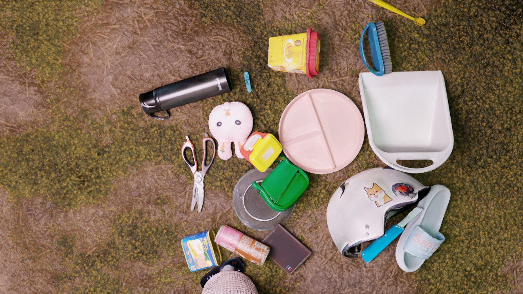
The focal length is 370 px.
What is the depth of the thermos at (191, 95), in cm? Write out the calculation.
Edges: (143, 110), (229, 78)
True size parallel to the image plane ~ 25.0 cm
Size in pixels = sqrt((229 - 143)**2 + (110 - 78)**2) = 92 px
Depth = focal length * true size / size in pixels = 370 * 25.0 / 92 = 100.5 cm
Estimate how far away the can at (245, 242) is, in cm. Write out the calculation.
Edges: (217, 232), (266, 257)
True size parallel to the image plane ~ 15.1 cm
Size in pixels = sqrt((266 - 217)**2 + (257 - 232)**2) = 55 px
Depth = focal length * true size / size in pixels = 370 * 15.1 / 55 = 101.6 cm
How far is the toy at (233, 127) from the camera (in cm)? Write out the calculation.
Edges: (226, 102), (226, 159)
True size parallel to the image plane ~ 15.7 cm
Size in pixels = 159 - 102 = 57 px
Depth = focal length * true size / size in pixels = 370 * 15.7 / 57 = 101.9 cm
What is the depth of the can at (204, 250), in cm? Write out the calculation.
Edges: (196, 233), (206, 268)
True size parallel to the image plane ~ 10.1 cm
Size in pixels = sqrt((206 - 196)**2 + (268 - 233)**2) = 36 px
Depth = focal length * true size / size in pixels = 370 * 10.1 / 36 = 103.8 cm
